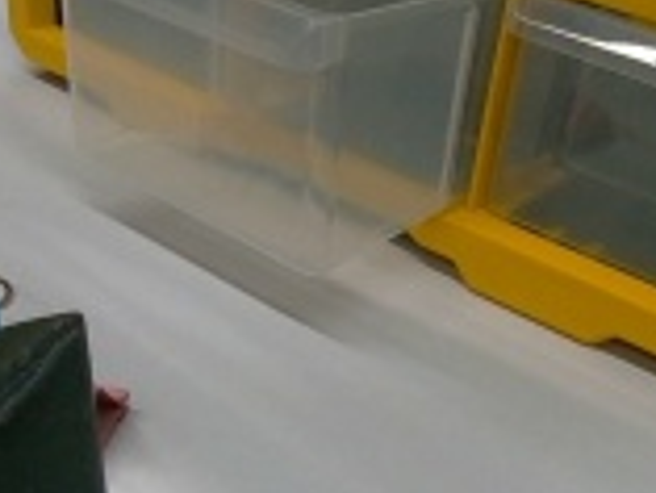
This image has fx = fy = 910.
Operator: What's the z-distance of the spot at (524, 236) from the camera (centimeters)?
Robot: 31.2 centimeters
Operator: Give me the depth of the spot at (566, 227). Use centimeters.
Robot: 30.5 centimeters
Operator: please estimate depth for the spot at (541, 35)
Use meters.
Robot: 0.277 meters
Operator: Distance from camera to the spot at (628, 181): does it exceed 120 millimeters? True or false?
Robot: true
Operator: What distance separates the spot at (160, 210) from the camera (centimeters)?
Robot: 35.7 centimeters
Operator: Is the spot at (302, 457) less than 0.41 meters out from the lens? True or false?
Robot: true
